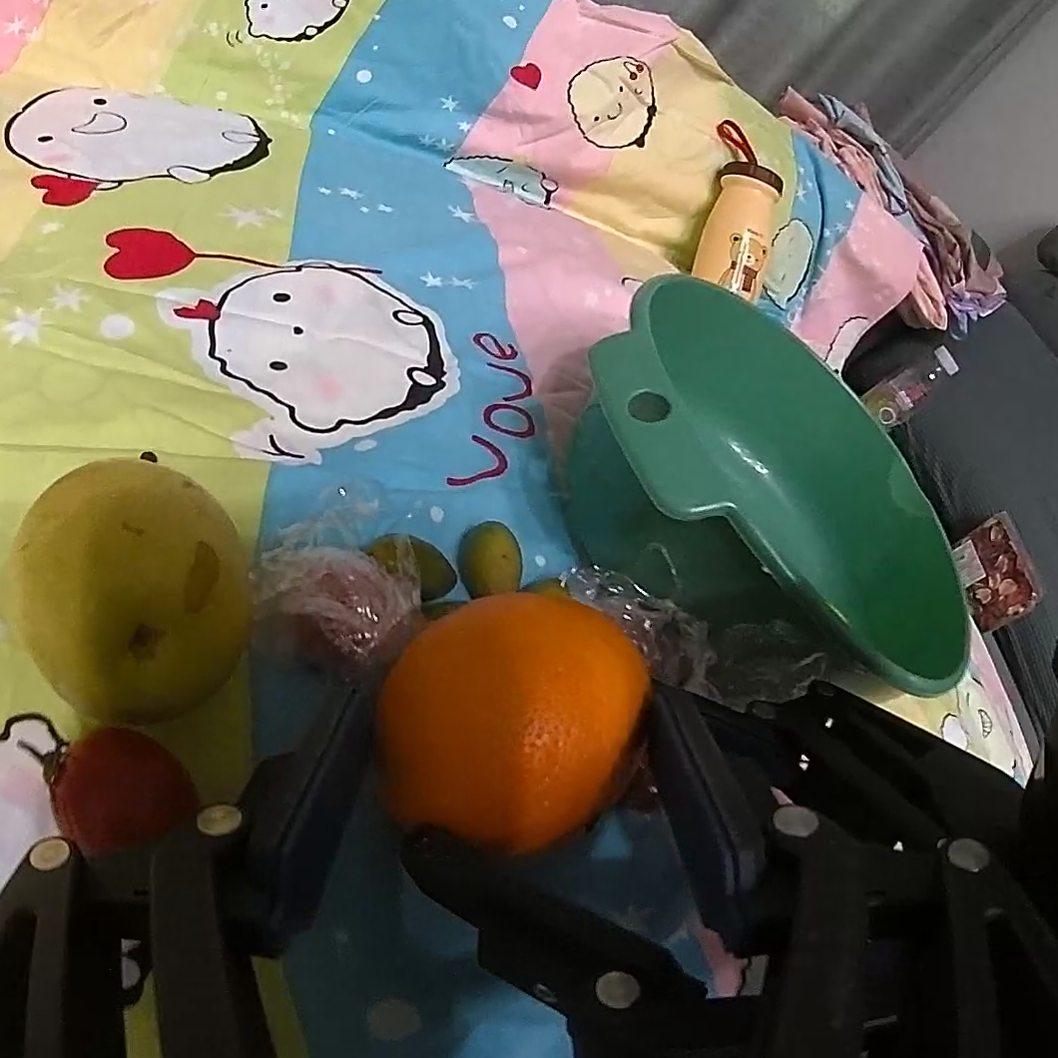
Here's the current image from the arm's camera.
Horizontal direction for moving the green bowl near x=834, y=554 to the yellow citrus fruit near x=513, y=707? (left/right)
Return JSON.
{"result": "left"}

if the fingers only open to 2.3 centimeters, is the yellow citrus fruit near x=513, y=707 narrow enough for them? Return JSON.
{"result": false}

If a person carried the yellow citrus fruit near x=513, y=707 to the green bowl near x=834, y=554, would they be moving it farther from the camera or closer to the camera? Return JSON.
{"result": "farther"}

